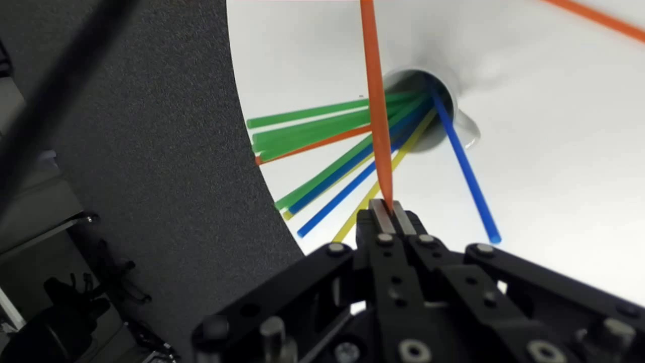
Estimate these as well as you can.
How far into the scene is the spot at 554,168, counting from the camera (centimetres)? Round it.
40 centimetres
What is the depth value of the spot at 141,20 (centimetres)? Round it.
163 centimetres
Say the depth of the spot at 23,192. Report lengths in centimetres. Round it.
260 centimetres
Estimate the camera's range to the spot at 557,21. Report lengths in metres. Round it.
0.34 metres
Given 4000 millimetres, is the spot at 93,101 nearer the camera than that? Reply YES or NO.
YES
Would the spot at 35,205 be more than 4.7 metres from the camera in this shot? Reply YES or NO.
NO
